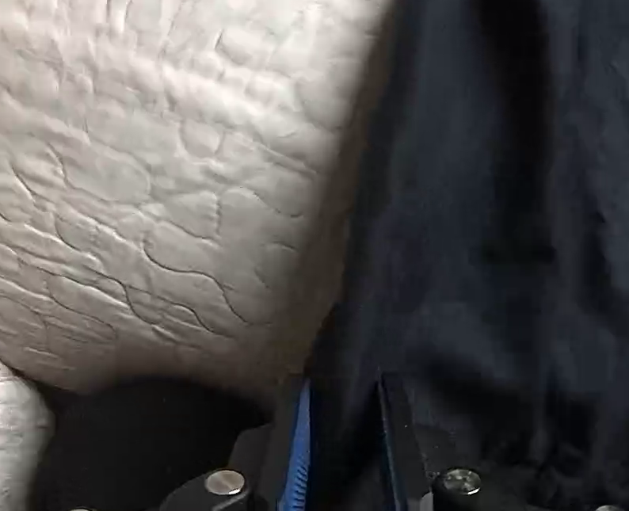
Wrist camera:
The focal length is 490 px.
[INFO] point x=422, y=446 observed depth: 8.5 centimeters
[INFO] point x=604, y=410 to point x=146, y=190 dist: 17.1 centimeters
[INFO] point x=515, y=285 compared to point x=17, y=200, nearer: Point x=17, y=200
